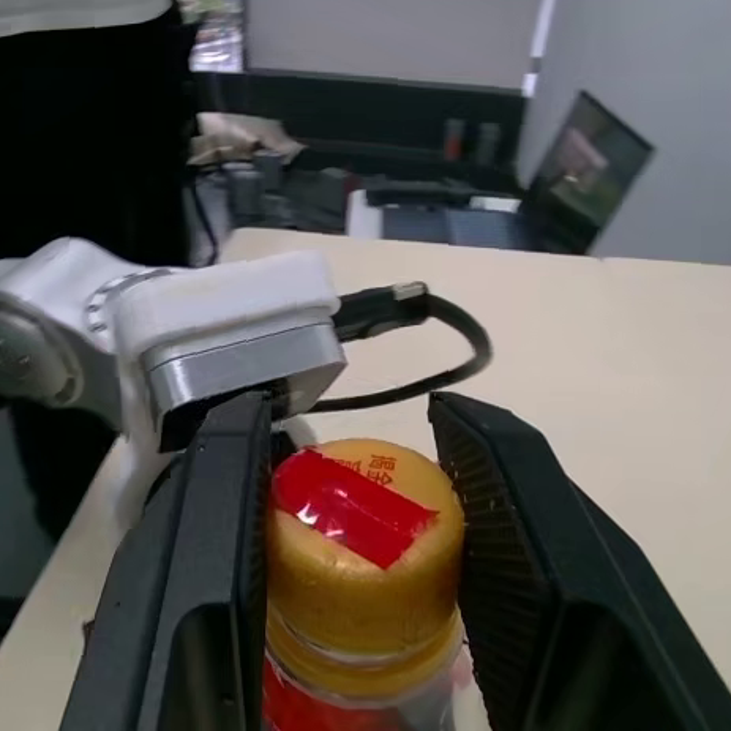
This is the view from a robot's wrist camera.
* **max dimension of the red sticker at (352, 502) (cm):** 2.1
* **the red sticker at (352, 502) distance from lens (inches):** 3.1
